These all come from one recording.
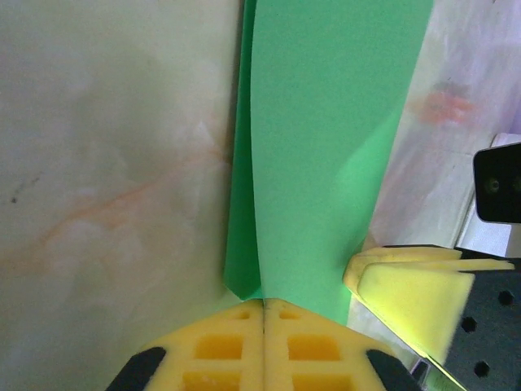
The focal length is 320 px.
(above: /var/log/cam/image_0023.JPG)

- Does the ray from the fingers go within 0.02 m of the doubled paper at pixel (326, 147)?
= Nope.
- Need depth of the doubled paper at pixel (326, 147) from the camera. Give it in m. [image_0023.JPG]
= 0.112
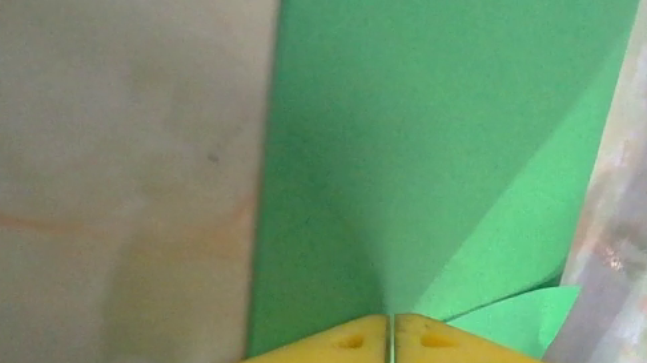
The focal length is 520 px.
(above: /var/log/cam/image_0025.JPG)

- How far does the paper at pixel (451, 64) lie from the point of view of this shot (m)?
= 0.089
